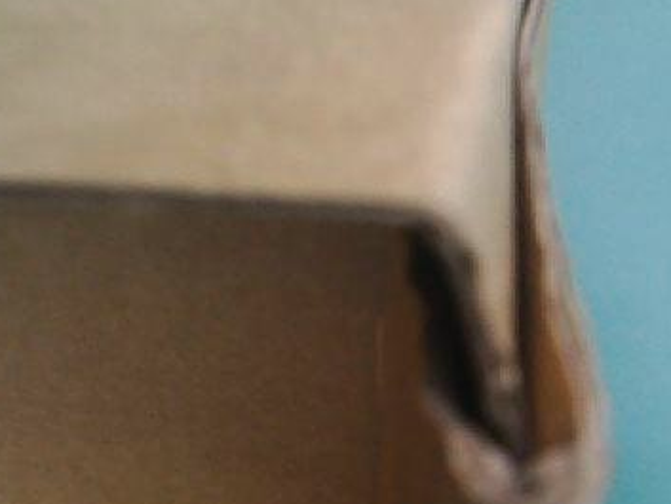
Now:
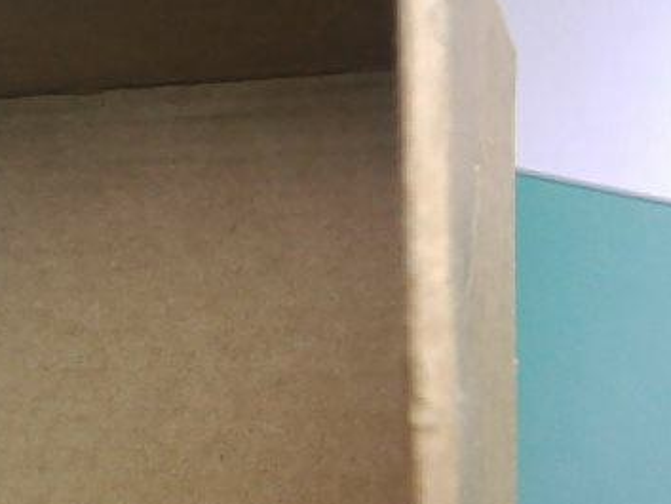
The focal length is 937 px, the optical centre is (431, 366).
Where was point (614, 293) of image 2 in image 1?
out of view
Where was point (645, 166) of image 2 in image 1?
out of view
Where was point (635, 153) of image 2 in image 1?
out of view
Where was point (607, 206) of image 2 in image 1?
out of view
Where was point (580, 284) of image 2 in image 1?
out of view
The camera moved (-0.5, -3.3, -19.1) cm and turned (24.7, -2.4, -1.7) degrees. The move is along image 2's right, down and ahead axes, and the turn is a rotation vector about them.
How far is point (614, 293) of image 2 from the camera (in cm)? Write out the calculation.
Same point in image 1: out of view, so can't triangulate
Depth by eye ≈ 48.0 cm
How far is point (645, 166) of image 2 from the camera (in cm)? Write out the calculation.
Same point in image 1: out of view, so can't triangulate
Depth by eye ≈ 51.1 cm
